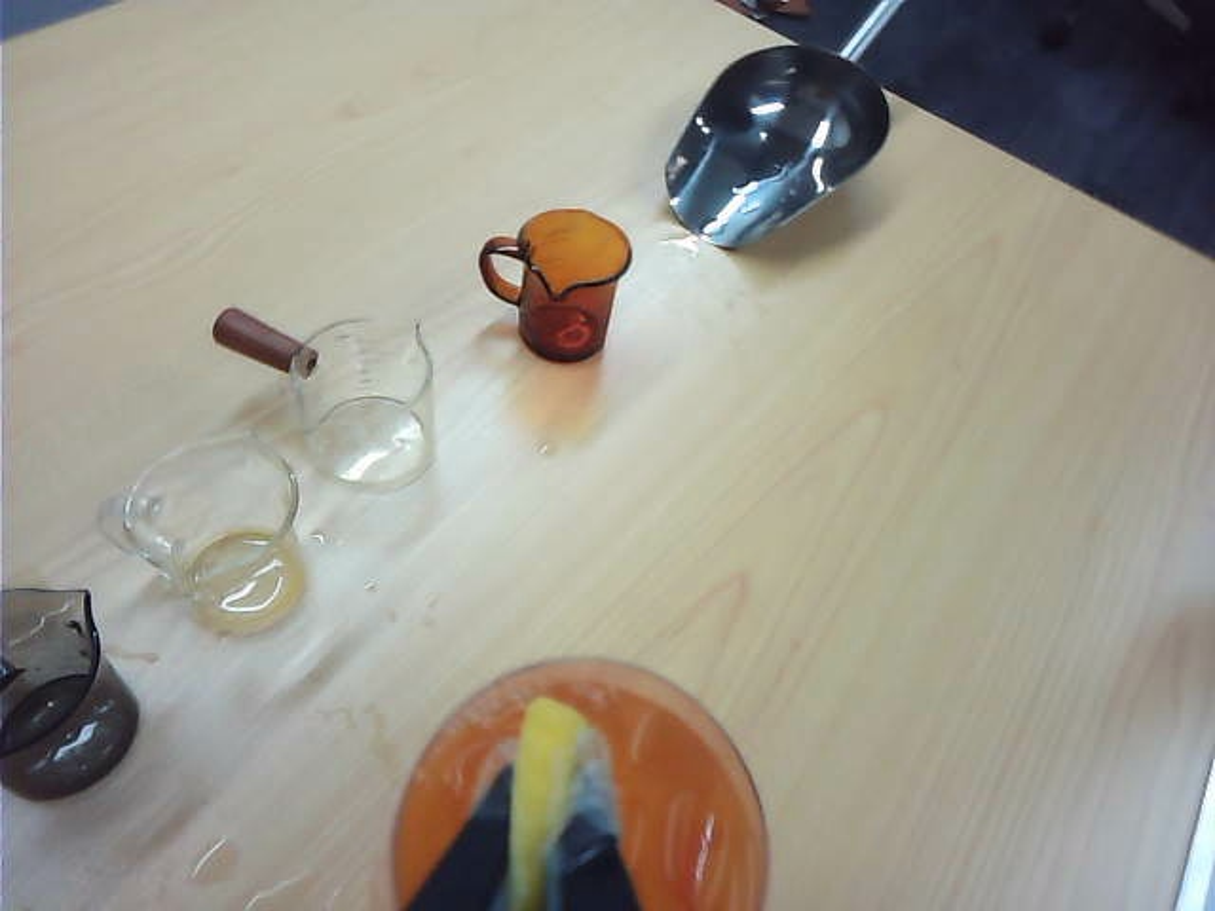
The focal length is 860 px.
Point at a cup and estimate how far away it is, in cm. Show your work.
Position in the image: (572, 251)
Endpoints: (534, 217), (599, 348)
Span in the image = √((599 − 534)² + (348 − 217)²) = 146 px
Physical span ≈ 7.7 cm
Distance from the camera = focal length × physical span / span in the image = 860 × 7.7 / 146 = 45.4 cm
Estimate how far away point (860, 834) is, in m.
0.351
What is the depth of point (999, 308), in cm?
56.2
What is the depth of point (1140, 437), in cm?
51.2
